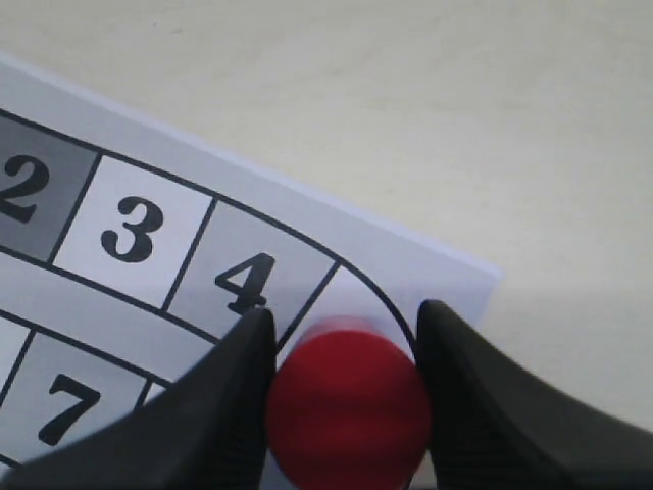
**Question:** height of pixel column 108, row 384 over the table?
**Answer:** 0 mm

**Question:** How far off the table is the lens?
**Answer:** 178 mm

